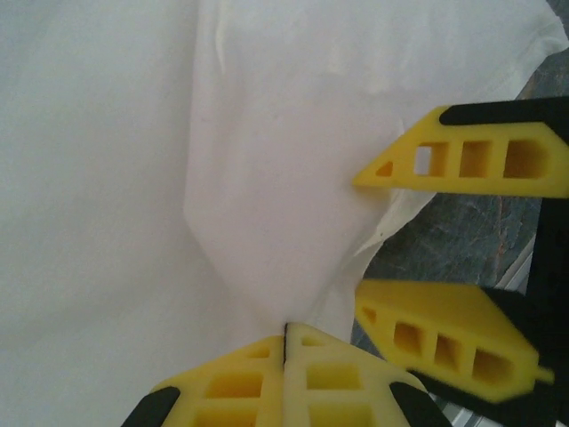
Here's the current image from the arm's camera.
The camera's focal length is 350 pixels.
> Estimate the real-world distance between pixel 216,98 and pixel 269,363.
11.4 cm.
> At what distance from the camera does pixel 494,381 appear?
10.6 cm.
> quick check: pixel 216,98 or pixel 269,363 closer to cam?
Pixel 269,363.
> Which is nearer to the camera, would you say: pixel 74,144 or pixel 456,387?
Pixel 456,387.
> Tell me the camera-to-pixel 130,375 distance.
14.4 cm.
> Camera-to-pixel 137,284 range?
14.3 cm.
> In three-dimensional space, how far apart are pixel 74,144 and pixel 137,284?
6.0 cm.
